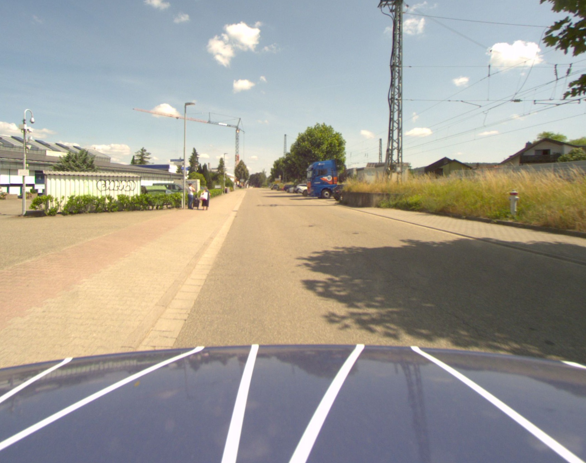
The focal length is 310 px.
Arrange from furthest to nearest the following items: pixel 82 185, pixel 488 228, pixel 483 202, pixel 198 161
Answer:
pixel 198 161
pixel 82 185
pixel 483 202
pixel 488 228

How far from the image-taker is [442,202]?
51.0 feet

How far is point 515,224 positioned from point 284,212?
36.5ft

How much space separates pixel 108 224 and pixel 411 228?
11.7 metres

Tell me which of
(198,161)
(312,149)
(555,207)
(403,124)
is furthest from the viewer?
(198,161)

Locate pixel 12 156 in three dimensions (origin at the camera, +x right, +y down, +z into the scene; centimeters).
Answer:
(-2564, -671, 2483)

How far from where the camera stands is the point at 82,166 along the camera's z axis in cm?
2439

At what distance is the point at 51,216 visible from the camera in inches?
537

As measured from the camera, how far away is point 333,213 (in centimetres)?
1843

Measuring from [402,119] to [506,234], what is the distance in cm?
1240

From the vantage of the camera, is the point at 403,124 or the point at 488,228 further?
the point at 403,124

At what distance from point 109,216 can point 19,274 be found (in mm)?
10757

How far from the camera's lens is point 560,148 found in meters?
56.3

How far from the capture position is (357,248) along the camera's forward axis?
8.60 meters

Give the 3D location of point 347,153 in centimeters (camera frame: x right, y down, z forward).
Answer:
(661, -988, 3937)

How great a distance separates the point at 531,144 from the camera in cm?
6406

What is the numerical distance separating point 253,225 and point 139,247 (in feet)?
20.0

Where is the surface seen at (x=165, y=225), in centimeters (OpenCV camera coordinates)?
(-508, -26, 1183)

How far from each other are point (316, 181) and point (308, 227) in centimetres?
1874

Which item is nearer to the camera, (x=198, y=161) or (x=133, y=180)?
(x=133, y=180)

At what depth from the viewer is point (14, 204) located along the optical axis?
785 inches

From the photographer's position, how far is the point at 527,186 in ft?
41.7

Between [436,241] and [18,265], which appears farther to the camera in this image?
[436,241]
